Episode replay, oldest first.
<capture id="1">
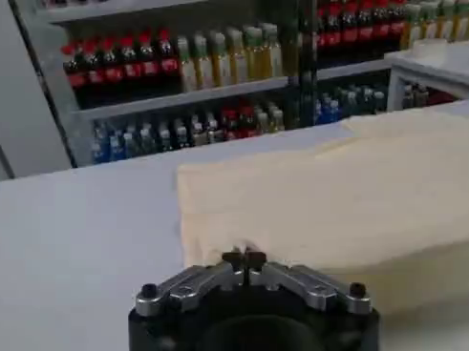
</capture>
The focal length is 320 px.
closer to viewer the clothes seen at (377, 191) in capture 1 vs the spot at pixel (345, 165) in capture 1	the clothes seen at (377, 191) in capture 1
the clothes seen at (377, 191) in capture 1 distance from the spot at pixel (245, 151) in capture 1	228 mm
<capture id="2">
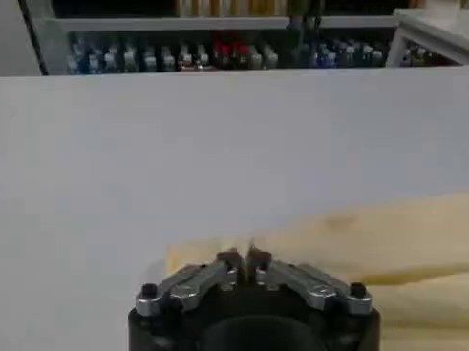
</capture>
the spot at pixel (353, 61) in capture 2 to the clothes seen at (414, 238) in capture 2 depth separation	1146 mm
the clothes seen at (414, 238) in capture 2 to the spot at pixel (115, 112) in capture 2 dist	373 mm
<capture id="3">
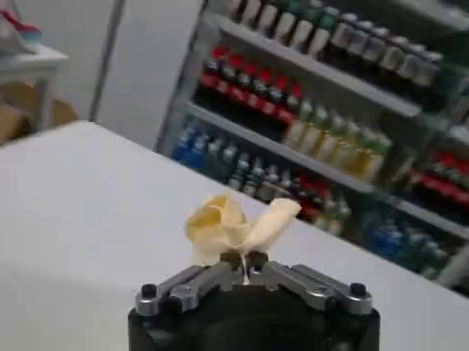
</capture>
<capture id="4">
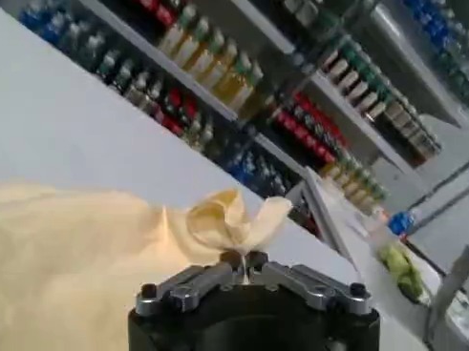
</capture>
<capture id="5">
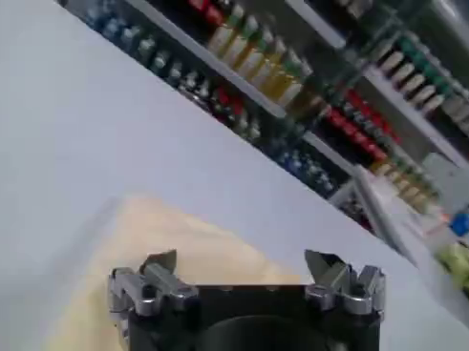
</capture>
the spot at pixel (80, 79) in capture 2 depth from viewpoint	496 mm
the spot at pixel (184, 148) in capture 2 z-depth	359 mm
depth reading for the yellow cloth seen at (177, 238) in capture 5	307 mm
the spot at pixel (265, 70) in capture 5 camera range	1292 mm
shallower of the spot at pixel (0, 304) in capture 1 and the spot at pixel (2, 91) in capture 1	the spot at pixel (0, 304) in capture 1
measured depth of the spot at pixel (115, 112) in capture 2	418 mm
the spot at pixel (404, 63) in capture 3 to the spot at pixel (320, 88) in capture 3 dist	399 mm
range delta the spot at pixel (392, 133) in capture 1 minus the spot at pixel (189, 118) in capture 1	-924 mm
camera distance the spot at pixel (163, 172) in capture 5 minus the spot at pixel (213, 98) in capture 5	-991 mm
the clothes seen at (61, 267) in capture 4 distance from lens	249 mm
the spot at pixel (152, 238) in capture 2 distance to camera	251 mm
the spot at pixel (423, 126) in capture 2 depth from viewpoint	434 mm
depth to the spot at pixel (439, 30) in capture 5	1411 mm
